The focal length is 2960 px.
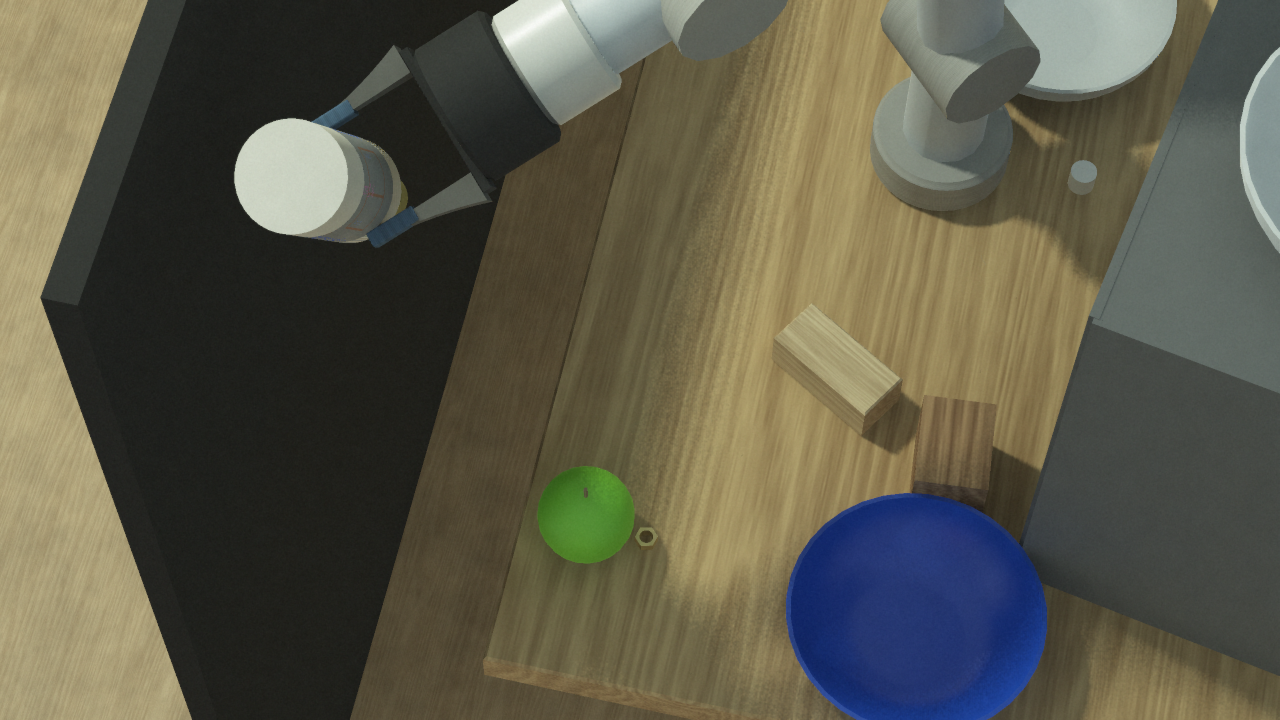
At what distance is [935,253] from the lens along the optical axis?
6.540ft

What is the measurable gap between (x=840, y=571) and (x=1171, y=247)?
0.366m

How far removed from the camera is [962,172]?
198.2 cm

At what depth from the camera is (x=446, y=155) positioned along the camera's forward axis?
250.0 centimetres

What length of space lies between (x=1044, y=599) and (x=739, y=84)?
44.3 cm

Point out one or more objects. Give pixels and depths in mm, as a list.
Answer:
- nut [646, 532]: 1894 mm
- block [836, 369]: 1916 mm

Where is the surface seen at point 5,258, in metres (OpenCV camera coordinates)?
(-0.601, -0.096, 2.803)

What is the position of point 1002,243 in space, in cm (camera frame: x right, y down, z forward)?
(24.5, -7.9, 199.7)

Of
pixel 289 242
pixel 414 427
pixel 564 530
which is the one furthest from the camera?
pixel 414 427

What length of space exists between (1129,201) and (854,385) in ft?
0.828

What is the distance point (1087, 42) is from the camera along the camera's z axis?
2.067 metres

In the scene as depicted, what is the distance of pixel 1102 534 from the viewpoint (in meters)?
1.792

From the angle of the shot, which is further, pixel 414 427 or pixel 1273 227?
pixel 414 427

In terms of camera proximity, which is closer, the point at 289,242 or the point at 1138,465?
the point at 1138,465

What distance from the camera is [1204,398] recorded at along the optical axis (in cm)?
160.4

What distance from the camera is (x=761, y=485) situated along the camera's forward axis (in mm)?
1914

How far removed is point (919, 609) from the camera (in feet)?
6.138

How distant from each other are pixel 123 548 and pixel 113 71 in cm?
51.1
